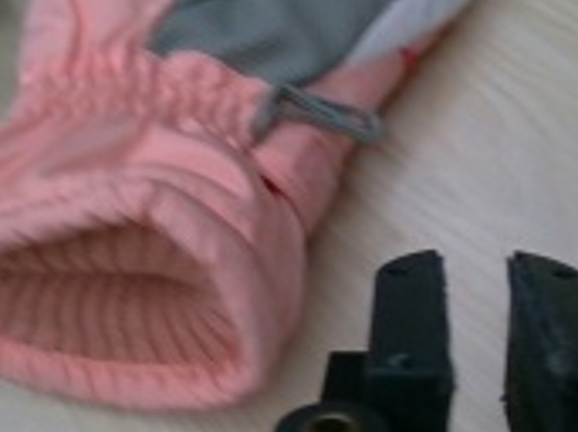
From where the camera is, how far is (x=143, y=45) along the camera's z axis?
177 millimetres

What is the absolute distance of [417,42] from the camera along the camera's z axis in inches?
7.43

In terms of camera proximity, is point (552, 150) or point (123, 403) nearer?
point (123, 403)

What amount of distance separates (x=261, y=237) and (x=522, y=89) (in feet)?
0.309

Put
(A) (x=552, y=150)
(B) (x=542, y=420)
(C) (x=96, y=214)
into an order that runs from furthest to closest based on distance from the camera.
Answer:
(A) (x=552, y=150)
(C) (x=96, y=214)
(B) (x=542, y=420)

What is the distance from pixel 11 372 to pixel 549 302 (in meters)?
0.123

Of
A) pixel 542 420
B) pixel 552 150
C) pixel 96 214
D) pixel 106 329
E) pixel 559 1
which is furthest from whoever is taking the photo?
pixel 559 1

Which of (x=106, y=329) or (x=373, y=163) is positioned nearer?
(x=106, y=329)

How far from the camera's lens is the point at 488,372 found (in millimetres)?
151

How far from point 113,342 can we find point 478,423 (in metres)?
0.077

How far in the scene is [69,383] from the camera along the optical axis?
16.2 cm

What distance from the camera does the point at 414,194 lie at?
182 millimetres

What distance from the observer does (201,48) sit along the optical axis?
0.170 meters

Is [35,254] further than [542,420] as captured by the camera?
Yes

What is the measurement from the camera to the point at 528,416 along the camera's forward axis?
0.086m

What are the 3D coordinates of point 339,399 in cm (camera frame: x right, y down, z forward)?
(0.6, 2.1, 8.1)

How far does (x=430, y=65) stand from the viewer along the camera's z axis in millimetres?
206

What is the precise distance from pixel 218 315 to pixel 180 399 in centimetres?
1.9

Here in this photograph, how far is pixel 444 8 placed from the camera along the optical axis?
19.2 centimetres

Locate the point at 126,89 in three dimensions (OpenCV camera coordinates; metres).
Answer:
(-0.034, -0.027, 0.168)

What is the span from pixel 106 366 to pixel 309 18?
92 millimetres

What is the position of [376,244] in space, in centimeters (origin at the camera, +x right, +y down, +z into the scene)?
(2.2, 0.7, 17.7)

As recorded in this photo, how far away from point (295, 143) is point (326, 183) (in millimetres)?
12
